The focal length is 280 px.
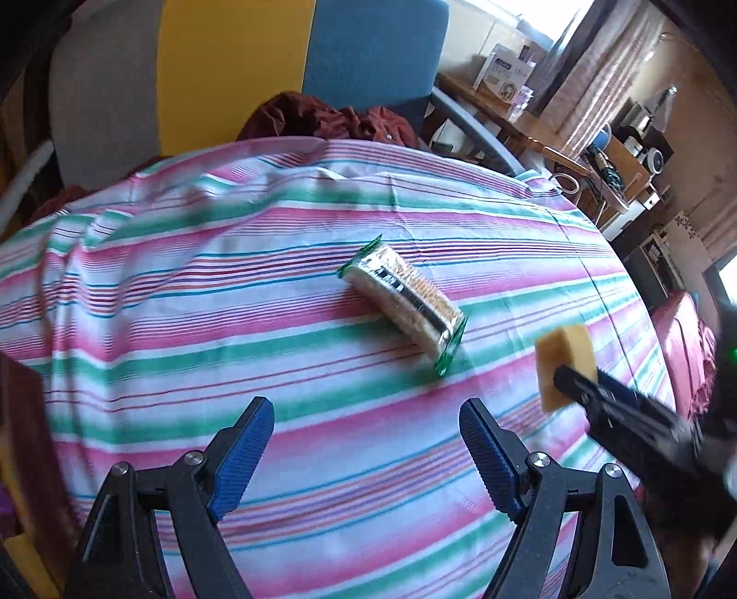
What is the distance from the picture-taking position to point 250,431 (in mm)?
89

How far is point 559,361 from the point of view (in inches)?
6.97

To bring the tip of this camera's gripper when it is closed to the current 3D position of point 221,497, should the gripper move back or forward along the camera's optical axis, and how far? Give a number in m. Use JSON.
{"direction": "back", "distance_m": 0.069}

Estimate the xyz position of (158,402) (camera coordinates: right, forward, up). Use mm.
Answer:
(-138, 145, -53)

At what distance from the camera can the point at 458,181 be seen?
1.126ft

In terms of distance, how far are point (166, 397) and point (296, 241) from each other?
0.161 m

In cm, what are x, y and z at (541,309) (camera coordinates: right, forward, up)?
(20.3, 28.4, 1.5)

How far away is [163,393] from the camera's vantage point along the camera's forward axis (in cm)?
14.9

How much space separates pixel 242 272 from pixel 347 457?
0.157 metres

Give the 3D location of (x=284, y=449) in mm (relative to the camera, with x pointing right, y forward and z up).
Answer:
(-52, 160, -80)

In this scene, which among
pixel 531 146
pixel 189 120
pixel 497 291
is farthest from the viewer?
pixel 531 146

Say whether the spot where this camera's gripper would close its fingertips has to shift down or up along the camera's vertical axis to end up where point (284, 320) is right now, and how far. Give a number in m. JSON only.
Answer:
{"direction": "up", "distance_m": 0.036}

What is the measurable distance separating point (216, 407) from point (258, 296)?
8.7cm

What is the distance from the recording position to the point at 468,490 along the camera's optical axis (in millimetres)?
175

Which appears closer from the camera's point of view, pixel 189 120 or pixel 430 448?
pixel 430 448

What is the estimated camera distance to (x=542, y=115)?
905 millimetres

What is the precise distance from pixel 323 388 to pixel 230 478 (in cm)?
11.7

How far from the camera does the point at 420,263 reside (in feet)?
0.853

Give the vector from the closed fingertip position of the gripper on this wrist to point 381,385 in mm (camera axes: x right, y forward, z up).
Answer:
(11, 67, -10)

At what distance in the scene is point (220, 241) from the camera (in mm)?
199

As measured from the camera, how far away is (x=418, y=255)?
263 millimetres

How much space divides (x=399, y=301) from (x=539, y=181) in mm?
516

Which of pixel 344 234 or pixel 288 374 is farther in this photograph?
pixel 344 234

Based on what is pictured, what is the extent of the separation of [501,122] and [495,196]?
521 mm

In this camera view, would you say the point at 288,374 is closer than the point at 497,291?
Yes

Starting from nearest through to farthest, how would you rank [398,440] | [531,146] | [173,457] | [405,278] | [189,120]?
[173,457]
[398,440]
[405,278]
[189,120]
[531,146]

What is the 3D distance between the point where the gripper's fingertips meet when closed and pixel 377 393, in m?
0.066
